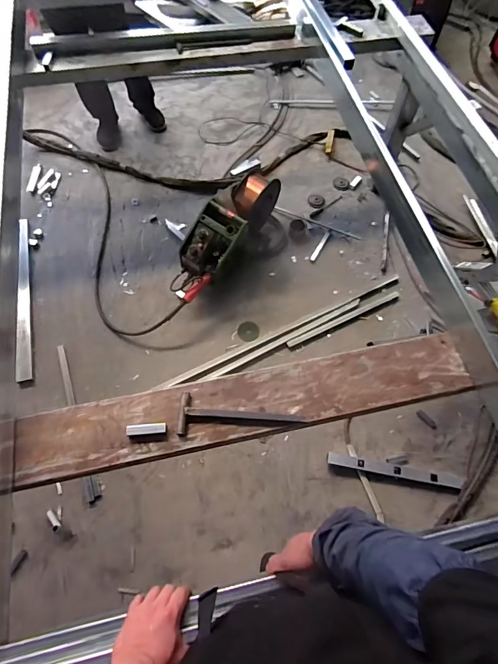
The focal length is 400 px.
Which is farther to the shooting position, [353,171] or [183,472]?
[353,171]

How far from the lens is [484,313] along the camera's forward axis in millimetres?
988

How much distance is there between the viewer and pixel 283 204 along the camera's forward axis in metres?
1.972

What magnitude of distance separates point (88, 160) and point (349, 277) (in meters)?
1.446

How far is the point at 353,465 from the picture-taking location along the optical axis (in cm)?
142.6

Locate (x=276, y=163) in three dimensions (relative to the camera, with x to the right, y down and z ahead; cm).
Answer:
(14.5, -90.0, 214.0)

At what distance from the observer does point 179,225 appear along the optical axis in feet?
6.281

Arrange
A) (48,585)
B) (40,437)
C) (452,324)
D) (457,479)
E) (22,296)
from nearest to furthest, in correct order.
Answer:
(40,437) < (452,324) < (48,585) < (457,479) < (22,296)

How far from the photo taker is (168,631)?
23.74 inches

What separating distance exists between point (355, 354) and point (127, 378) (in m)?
0.970

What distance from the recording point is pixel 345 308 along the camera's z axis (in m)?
1.750

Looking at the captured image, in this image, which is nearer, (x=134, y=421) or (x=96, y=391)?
(x=134, y=421)

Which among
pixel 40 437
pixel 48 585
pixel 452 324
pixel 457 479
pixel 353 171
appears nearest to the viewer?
pixel 40 437

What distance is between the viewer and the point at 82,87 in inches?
78.88

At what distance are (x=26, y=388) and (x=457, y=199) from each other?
2184 millimetres

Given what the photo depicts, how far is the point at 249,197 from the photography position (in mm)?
1584

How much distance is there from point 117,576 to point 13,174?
1.266 metres

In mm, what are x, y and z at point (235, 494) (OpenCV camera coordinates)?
(-46, 566, 1393)

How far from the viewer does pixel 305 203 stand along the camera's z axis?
200.6 cm

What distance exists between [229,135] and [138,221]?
0.688m

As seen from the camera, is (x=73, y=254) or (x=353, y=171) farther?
(x=353, y=171)

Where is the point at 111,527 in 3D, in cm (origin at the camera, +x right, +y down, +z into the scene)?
(-46.9, 66.4, 136.2)

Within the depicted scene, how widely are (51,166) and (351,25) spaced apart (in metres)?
1.502
